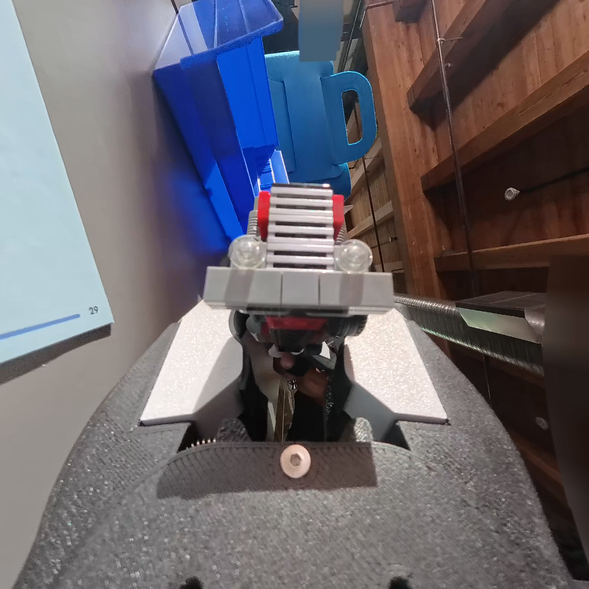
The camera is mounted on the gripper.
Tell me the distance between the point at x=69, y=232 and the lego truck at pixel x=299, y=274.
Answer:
79 mm.
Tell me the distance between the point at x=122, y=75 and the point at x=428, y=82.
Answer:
4400 mm.
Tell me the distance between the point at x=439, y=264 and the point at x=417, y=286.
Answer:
444 mm.
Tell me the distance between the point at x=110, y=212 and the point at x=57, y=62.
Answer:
55 mm.
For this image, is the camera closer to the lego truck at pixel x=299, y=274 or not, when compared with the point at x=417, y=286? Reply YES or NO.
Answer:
YES.
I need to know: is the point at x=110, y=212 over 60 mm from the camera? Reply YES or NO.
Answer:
YES.
